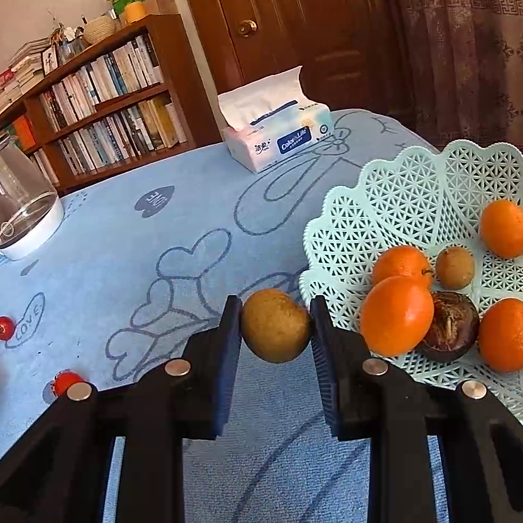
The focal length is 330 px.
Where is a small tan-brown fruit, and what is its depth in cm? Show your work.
Position in the image: (275, 325)
Opposite edges: (244, 302), (304, 351)
Span in pixels = √((304 − 244)² + (351 − 302)²) = 77 px
Real span ≈ 2.7 cm
Distance = focal length × real span / span in pixels = 330 × 2.7 / 77 = 11.6 cm
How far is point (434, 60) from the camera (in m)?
0.735
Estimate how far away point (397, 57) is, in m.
1.077
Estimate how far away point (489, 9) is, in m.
0.550
